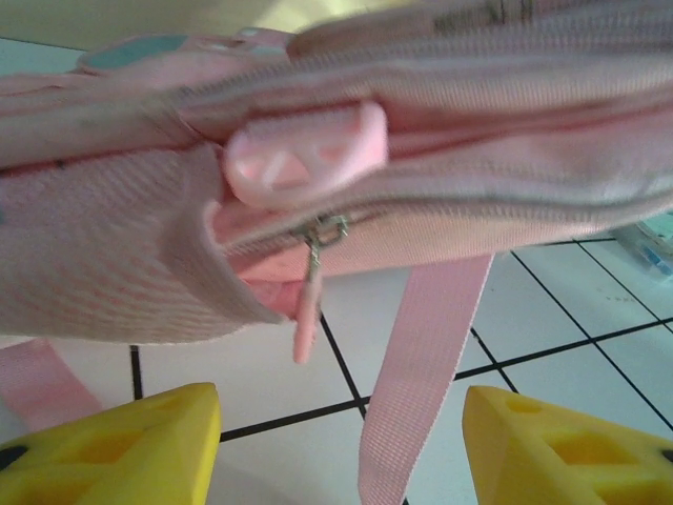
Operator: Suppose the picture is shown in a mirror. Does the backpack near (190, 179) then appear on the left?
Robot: No
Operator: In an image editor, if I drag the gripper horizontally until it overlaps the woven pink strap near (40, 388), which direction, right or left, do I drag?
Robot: Left
